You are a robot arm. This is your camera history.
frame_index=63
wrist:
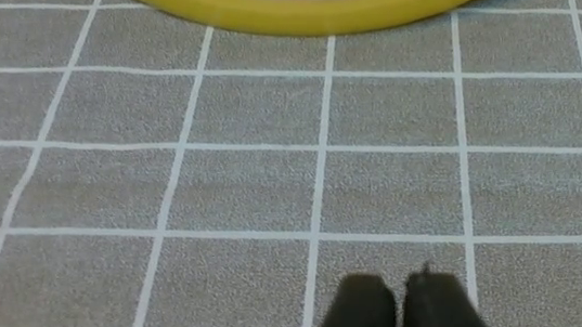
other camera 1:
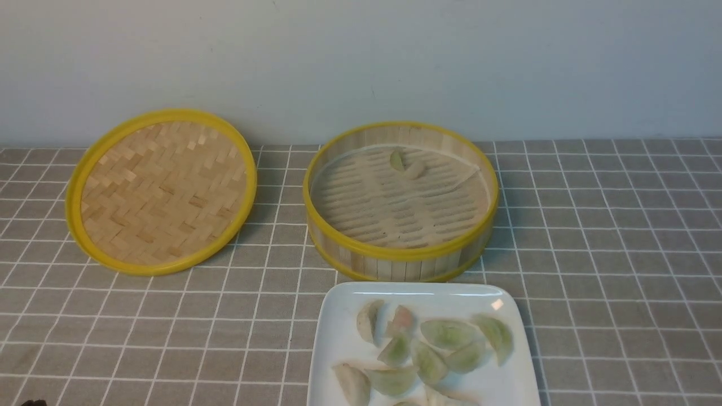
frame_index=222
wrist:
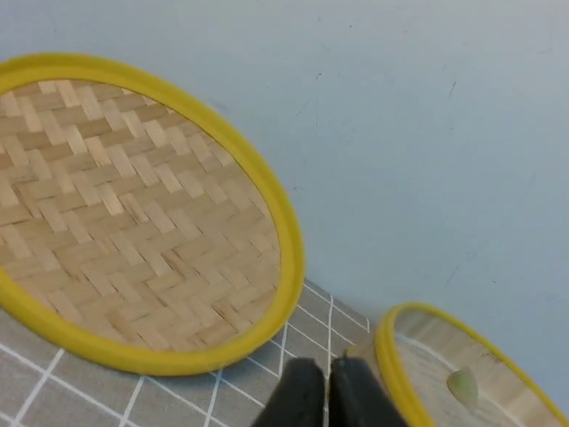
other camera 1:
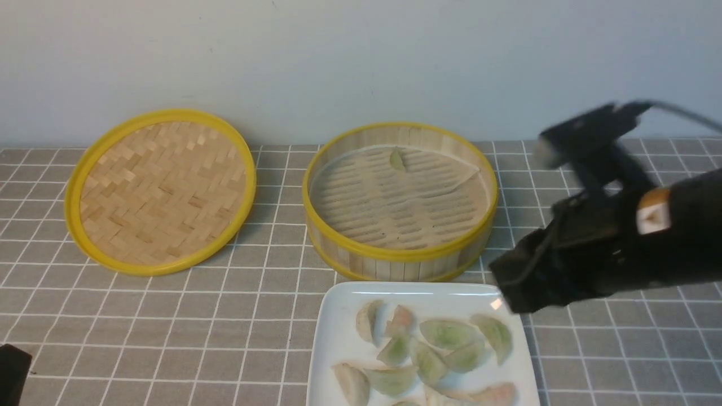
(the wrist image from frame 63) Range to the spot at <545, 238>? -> 296 millimeters.
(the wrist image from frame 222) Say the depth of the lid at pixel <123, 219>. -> 440 millimeters.
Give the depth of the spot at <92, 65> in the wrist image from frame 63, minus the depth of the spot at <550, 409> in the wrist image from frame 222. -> -240 millimeters.
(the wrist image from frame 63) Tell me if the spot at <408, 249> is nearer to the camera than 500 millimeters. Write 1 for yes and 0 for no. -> 1
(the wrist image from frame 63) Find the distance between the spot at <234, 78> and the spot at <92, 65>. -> 53 millimeters.
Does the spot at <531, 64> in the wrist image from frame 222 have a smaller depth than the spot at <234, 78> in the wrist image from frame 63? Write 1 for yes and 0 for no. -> 0
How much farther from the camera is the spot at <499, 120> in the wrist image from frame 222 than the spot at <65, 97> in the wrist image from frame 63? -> 229 millimeters.
